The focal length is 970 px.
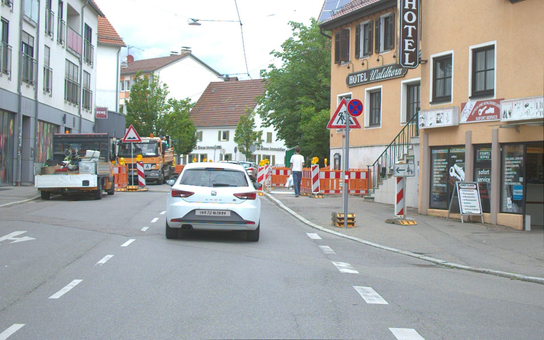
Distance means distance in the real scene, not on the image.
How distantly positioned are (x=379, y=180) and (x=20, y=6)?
16308 millimetres

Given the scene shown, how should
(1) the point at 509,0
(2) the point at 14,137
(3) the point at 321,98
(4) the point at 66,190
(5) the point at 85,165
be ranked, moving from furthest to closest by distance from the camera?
(3) the point at 321,98, (2) the point at 14,137, (5) the point at 85,165, (4) the point at 66,190, (1) the point at 509,0

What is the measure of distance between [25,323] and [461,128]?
1875cm

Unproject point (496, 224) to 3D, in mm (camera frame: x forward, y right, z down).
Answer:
(24382, 5692, 1447)

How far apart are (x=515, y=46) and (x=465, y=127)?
2810mm

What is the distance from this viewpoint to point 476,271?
14.7m

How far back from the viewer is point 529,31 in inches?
916

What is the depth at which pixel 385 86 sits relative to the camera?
37503mm

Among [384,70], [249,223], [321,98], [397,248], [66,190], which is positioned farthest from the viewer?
[321,98]

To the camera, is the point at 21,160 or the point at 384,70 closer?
the point at 384,70

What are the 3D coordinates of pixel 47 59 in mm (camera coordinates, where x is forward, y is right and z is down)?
(44860, -10304, -4923)

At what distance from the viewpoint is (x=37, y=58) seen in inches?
1690

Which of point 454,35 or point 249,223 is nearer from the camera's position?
point 249,223

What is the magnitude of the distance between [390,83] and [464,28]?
11.1 m

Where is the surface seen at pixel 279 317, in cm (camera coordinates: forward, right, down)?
(942, 9, 145)

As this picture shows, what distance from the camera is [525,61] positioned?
23.4 m

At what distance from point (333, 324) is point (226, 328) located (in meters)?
1.13

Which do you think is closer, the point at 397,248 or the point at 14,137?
the point at 397,248

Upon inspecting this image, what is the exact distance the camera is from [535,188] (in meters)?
24.0

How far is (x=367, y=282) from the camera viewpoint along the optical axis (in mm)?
12501

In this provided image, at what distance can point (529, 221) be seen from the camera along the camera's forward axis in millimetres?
23078

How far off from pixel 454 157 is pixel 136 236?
38.8 feet

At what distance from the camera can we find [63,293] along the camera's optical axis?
10.6 m
